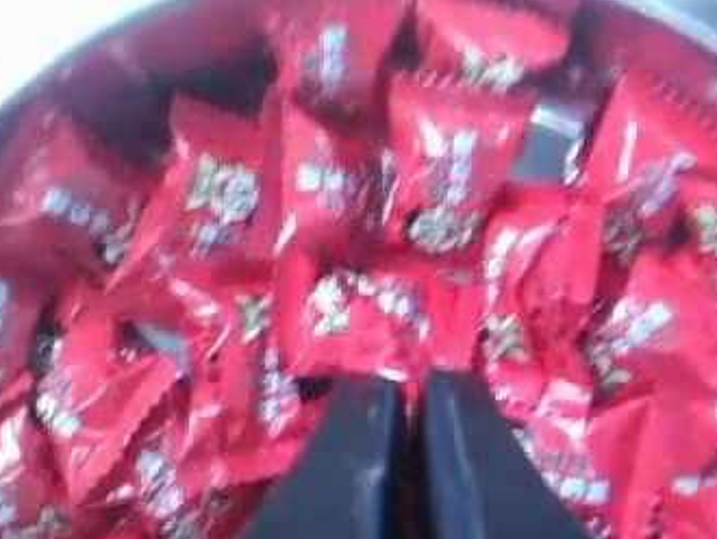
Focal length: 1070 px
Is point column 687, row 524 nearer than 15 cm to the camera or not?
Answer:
No.
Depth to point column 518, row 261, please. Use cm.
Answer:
20.7
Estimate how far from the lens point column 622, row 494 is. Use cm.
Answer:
21.6
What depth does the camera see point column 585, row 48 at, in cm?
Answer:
20.7
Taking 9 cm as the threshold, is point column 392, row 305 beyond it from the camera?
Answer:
Yes.
